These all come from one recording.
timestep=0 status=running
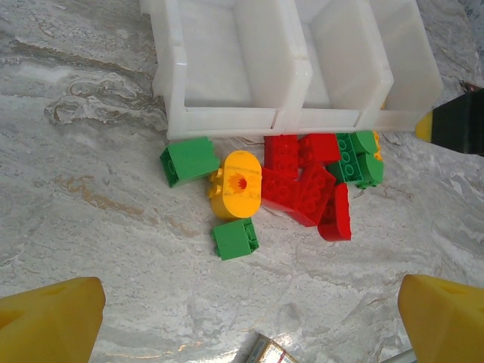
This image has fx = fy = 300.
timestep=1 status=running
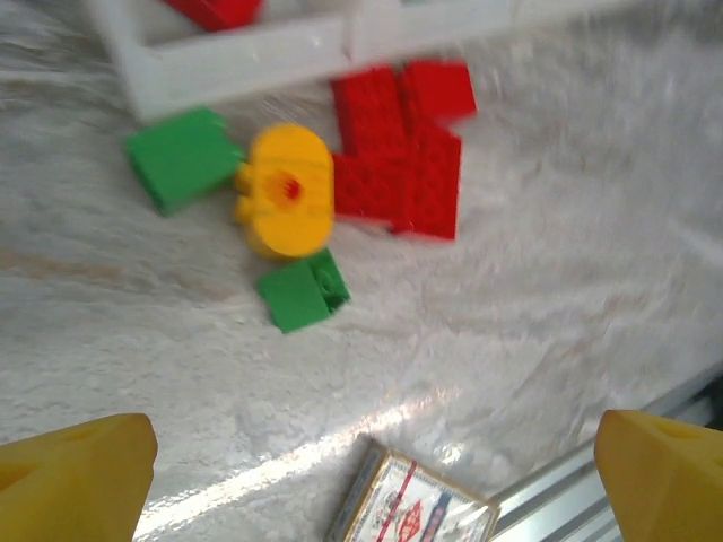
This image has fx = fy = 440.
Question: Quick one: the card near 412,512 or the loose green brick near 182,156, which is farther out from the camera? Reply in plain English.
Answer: The card, I'd say.

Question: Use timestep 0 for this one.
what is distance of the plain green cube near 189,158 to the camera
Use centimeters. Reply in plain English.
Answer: The plain green cube near 189,158 sits about 25.2 centimetres away.

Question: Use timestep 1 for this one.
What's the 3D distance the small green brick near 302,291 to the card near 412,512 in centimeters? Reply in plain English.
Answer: My estimate is 13.4 centimetres.

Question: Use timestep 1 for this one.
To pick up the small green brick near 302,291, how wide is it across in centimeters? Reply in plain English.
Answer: Approximately 4.2 centimetres.

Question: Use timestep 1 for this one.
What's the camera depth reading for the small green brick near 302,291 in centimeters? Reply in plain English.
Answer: 21.3 centimetres.

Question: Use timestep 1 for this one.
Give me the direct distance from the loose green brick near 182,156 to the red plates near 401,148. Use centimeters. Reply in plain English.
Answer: ~11.7 centimetres

